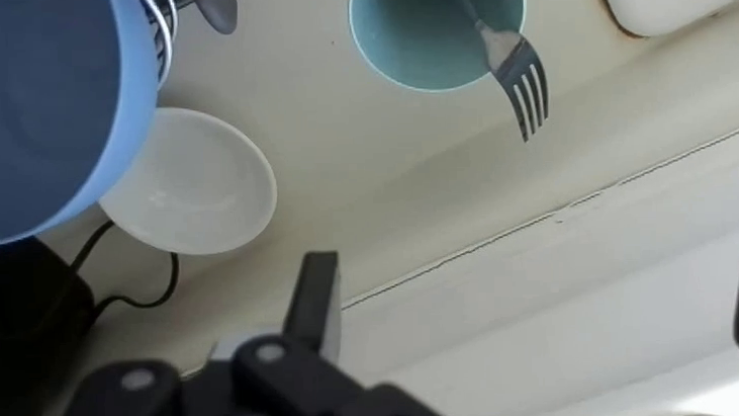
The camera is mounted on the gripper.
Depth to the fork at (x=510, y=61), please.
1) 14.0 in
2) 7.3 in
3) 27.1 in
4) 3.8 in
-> 1) 14.0 in
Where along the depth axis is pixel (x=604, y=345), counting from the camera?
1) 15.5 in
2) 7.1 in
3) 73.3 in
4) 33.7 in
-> 1) 15.5 in
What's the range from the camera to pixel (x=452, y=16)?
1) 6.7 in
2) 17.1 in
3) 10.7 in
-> 2) 17.1 in
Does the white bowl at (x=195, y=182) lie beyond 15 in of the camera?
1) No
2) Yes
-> 2) Yes
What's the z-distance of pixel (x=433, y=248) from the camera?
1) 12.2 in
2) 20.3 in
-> 2) 20.3 in
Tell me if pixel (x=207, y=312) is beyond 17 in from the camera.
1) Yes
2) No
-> 1) Yes
